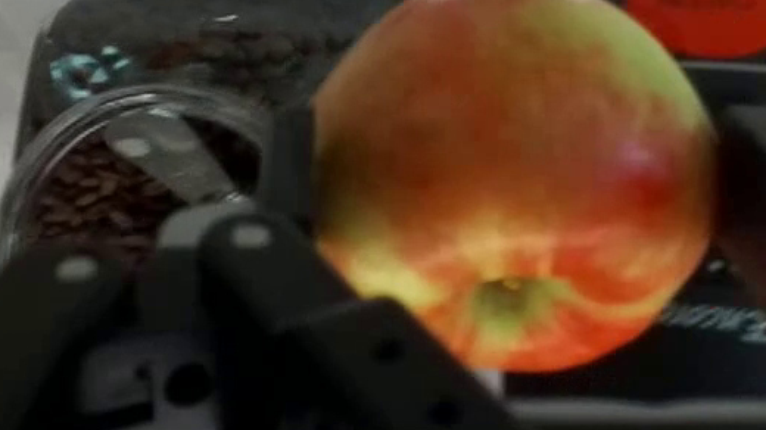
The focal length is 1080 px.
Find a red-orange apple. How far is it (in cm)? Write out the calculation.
Location: (516, 142)
Edge pixels: (355, 43), (671, 296)
Apparent size = √((671 − 355)² + (296 − 43)²) = 405 px
Physical size ≈ 6.0 cm
Distance from the camera = focal length × physical size ÷ apparent size = 1080 × 6.0 ÷ 405 = 16.0 cm
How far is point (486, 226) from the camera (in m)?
0.149
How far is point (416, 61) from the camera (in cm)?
15.8
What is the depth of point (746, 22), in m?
0.333
